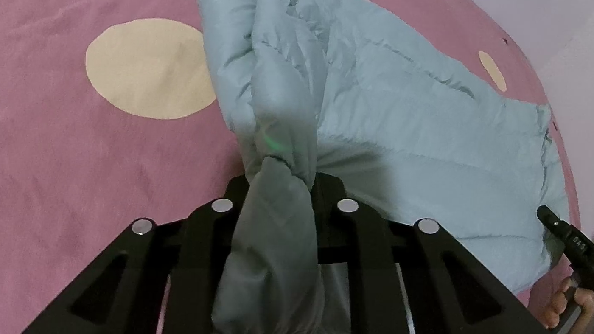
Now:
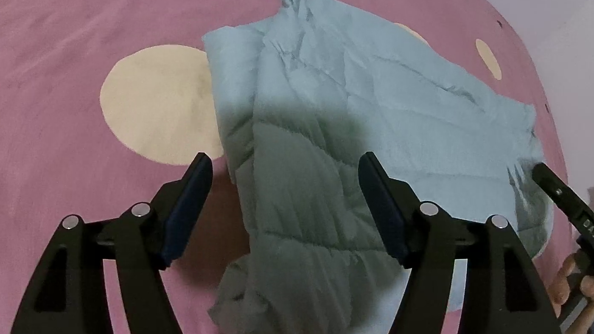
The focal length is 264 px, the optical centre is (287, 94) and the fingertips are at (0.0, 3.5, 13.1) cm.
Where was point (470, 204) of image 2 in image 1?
[462, 194]
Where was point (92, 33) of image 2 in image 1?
[89, 5]
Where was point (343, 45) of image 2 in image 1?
[330, 22]
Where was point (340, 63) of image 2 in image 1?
[326, 35]
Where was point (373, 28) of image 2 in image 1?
[365, 12]
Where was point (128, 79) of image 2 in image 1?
[114, 43]
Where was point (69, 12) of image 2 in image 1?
out of view
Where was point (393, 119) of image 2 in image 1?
[374, 99]
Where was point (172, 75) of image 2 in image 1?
[155, 44]
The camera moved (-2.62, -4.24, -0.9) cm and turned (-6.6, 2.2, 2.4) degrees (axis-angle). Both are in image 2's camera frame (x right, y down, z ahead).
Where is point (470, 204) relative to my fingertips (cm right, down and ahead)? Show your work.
In image 1: (462, 194)
Lens distortion: too large to triangulate
Estimated depth ≈ 20.8 cm
Right of the camera ≈ 19.1 cm
Down from the camera ≈ 11.4 cm
Offset = (right, down, depth) - fingertips = (19.1, 11.4, 20.8) - (0.0, 3.5, 13.1) = (19.1, 7.9, 7.7) cm
If I closed now, would that point be between the fingertips? no
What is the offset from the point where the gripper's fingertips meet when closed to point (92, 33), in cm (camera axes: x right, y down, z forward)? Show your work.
In image 1: (89, 5)
Lens distortion: too large to triangulate
Estimated depth ≈ 17.4 cm
Right of the camera ≈ -16.6 cm
Down from the camera ≈ -5.2 cm
Offset = (right, down, depth) - fingertips = (-16.6, -5.2, 17.4) - (0.0, 3.5, 13.1) = (-16.6, -8.7, 4.3) cm
If I closed now, would that point be between the fingertips? no
